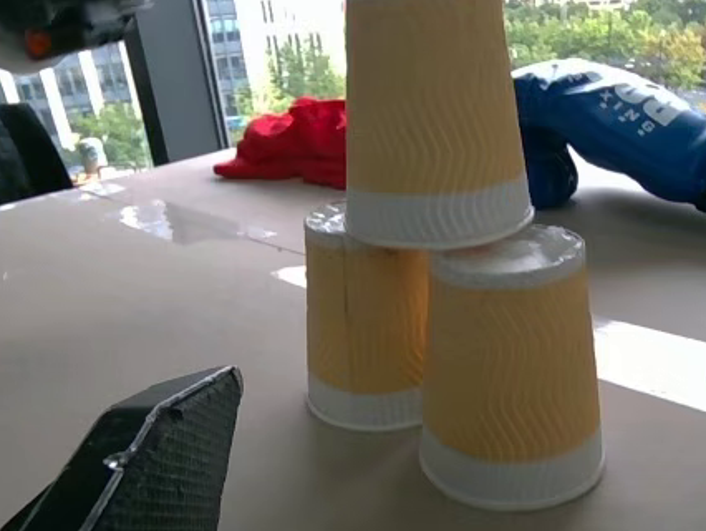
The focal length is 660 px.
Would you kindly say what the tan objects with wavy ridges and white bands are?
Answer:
Paper cups
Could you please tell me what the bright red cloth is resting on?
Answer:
The red cloth is resting on the table.
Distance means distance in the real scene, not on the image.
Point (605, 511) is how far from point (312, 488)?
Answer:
10.5 cm.
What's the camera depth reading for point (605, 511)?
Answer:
20.9 cm.
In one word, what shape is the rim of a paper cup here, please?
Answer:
Circular
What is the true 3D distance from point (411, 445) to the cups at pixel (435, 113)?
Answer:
12.9 cm.
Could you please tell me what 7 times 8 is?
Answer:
Fifty-six
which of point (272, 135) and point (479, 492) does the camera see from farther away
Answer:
Point (272, 135).
